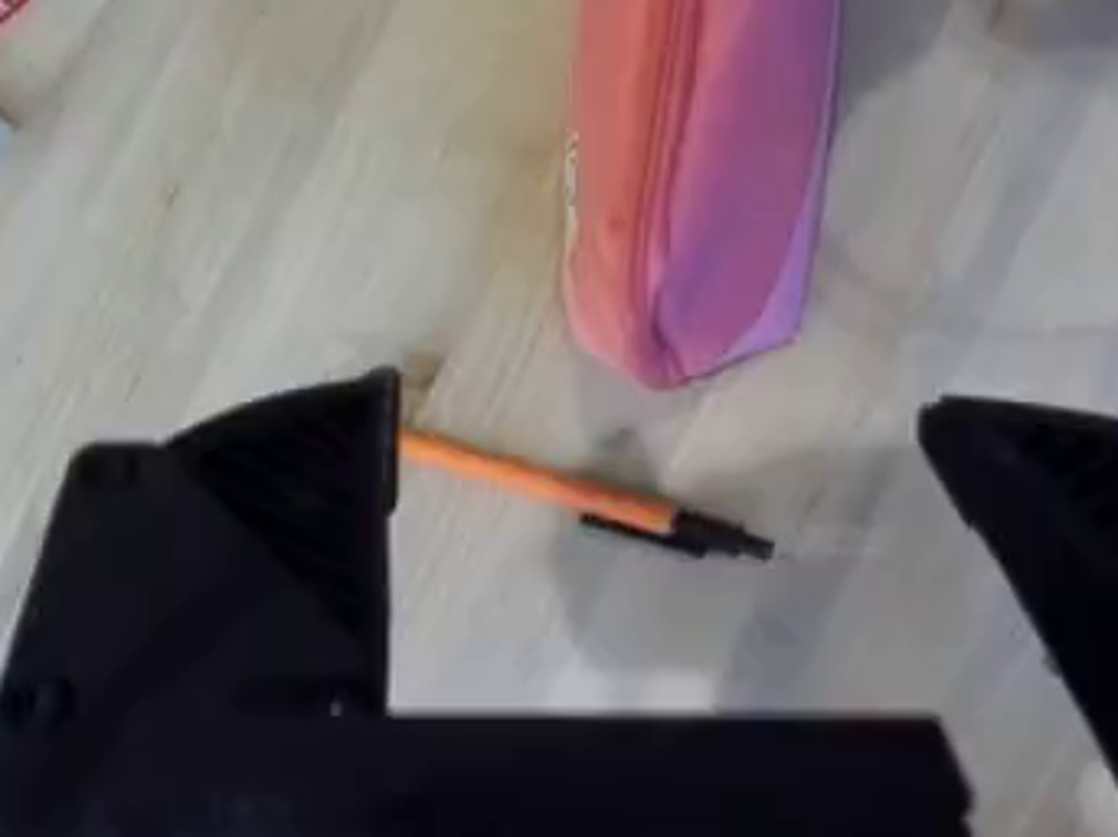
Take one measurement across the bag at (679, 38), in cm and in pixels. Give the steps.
Real span ≈ 8.4 cm
Edges: (579, 32), (833, 49)
Span in pixels = sqrt((833 - 579)^2 + (49 - 32)^2) = 255 px
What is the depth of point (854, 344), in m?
0.402
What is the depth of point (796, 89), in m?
0.375
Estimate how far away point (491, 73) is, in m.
0.470
